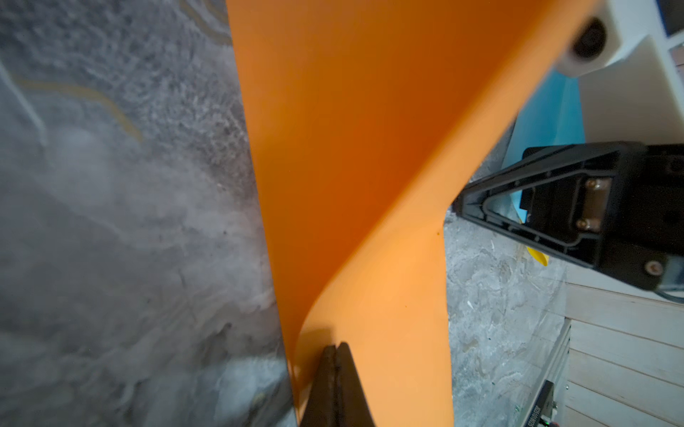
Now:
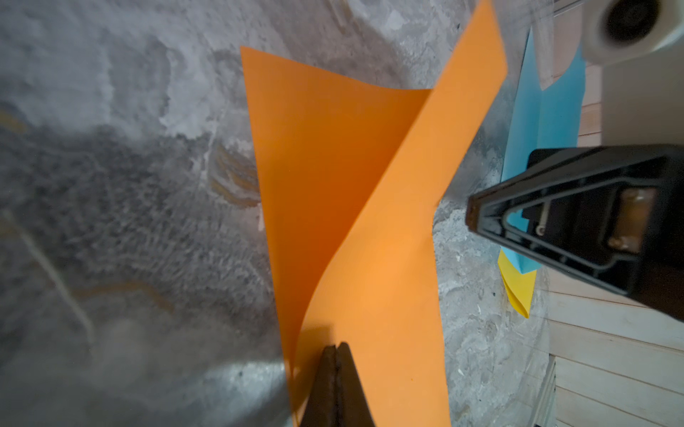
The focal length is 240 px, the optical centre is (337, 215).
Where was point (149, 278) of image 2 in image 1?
[109, 92]
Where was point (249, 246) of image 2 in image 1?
[229, 92]
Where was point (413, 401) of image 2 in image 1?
[418, 317]
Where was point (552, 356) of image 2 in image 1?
[567, 318]
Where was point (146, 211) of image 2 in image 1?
[99, 9]
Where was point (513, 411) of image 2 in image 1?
[524, 360]
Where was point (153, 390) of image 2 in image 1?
[124, 220]
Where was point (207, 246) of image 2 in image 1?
[178, 76]
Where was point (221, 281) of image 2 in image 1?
[197, 123]
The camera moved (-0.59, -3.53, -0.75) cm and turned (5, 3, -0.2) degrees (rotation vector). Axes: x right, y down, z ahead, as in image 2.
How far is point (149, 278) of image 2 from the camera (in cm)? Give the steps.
Match in image 1: (109, 92)
Lens distortion: small
Corrected for the turn = (109, 92) rotated by (-5, -3, 0.2) degrees = (94, 111)
Shift in y = 111 - 278 = -167 px
Pixels from centre = 111 - 215 = -104 px
Depth = (focal length * move down - pixels from centre * move ahead) / shift = (240 * (-3.53) - (-104) * (-0.75)) / (-167) = (-847.2 - 78) / (-167) = -925.2 / (-167) = 5.5 cm
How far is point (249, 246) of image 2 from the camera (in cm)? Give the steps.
Match in image 1: (229, 92)
Lens distortion: small, but non-square pixels can throw off triangulation
Estimated depth: about 7.5 cm
